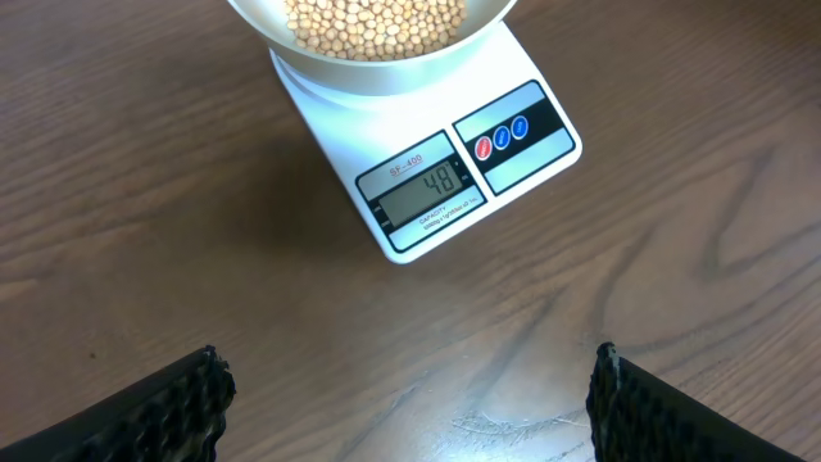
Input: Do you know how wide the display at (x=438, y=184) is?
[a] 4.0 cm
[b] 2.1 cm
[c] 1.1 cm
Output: [b]
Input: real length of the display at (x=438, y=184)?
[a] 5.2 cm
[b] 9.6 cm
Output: [a]
